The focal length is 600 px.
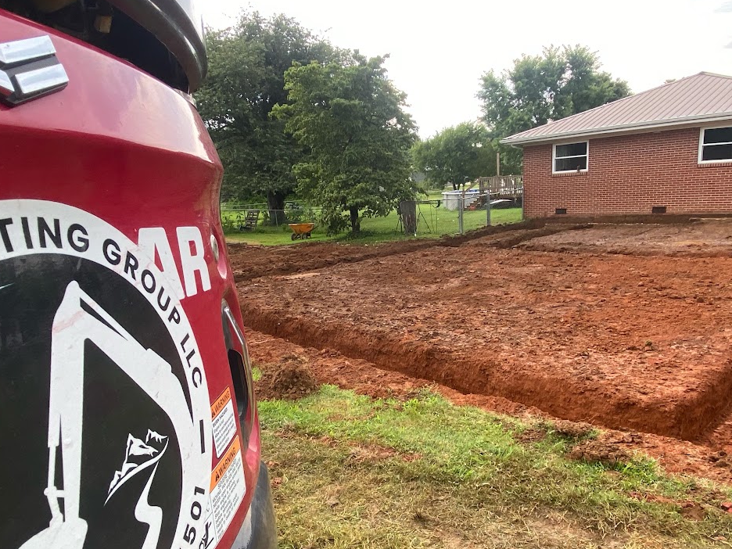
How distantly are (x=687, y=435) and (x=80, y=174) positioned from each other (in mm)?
4379

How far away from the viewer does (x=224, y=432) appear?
1.05 meters

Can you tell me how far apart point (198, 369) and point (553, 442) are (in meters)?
3.41

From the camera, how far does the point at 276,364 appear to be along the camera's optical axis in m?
5.76

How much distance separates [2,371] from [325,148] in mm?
19055

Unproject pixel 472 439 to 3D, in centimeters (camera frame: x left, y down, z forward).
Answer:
(-71, 112, 396)

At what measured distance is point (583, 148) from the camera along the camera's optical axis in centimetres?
2070

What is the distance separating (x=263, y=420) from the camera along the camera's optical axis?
4.64m

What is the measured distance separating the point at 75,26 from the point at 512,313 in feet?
21.3

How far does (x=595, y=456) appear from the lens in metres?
3.60

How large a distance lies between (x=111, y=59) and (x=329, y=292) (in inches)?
334

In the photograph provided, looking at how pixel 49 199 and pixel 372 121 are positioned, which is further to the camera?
pixel 372 121

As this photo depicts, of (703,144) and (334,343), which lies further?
(703,144)

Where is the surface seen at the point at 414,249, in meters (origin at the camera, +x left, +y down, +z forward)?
(-1.20, -0.57, 15.18)

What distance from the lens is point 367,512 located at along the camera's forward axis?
3.09m

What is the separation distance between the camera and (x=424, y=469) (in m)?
3.55

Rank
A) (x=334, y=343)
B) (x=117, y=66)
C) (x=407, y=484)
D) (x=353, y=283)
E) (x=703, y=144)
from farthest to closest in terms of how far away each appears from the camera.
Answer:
1. (x=703, y=144)
2. (x=353, y=283)
3. (x=334, y=343)
4. (x=407, y=484)
5. (x=117, y=66)

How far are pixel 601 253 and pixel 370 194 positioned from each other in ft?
27.7

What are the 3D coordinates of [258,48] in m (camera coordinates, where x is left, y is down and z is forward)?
(4.84, -9.97, 27.82)

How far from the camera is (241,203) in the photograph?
30.4m

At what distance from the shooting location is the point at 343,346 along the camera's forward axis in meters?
6.65

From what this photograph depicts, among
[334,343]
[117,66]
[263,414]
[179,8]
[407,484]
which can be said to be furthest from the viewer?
[334,343]

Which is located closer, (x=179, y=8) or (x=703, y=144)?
(x=179, y=8)
